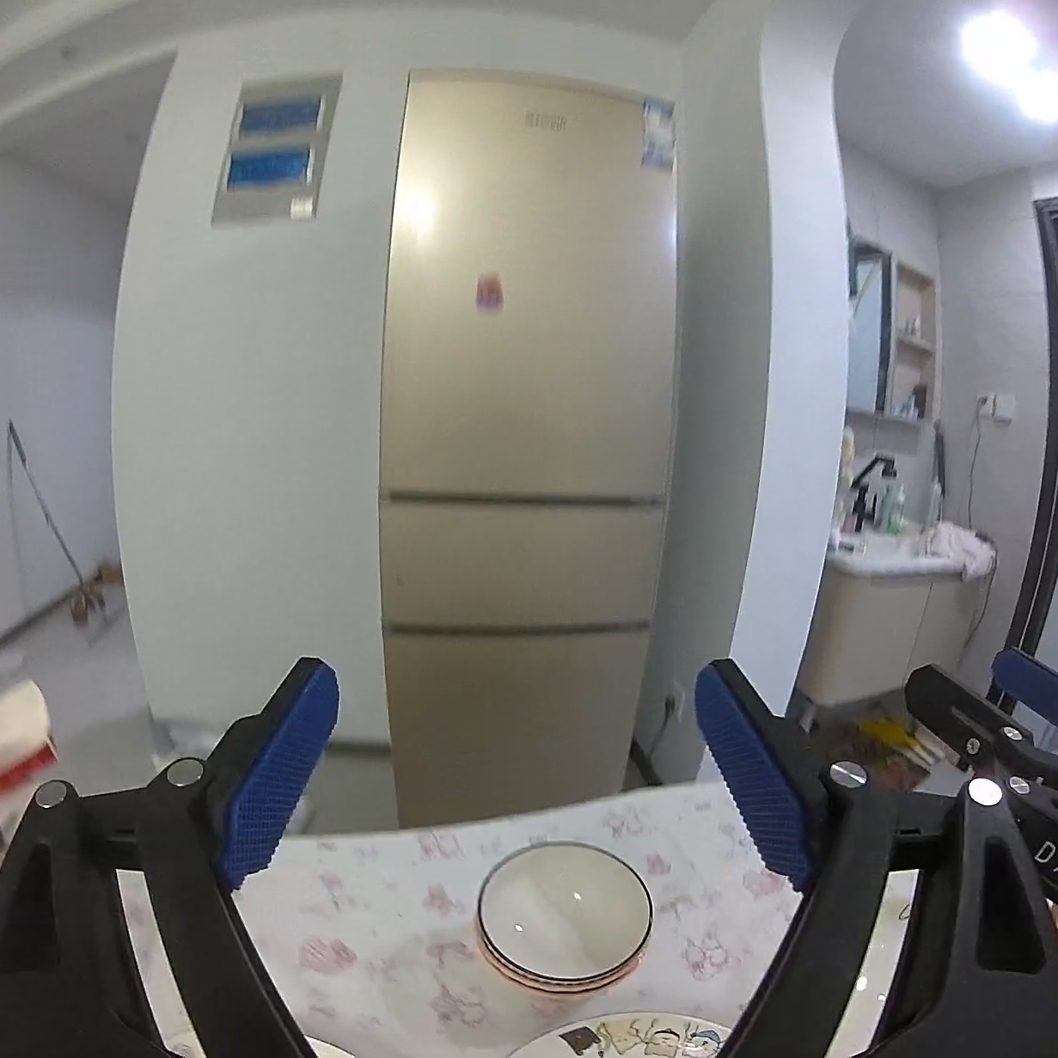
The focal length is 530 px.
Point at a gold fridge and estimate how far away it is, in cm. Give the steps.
Position in the image: (527, 423)
Edges: (380, 448), (669, 456)
Apparent span = sqrt((669 - 380)^2 + (456 - 448)^2) = 289 px
True span ≈ 51.1 cm
Distance = focal length * true span / apparent span = 530 * 51.1 / 289 = 93.7 cm
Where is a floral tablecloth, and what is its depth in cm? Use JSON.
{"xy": [381, 930], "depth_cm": 31.8}
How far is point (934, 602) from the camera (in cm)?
119.5
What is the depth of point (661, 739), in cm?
143.7
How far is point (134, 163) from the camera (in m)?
1.66
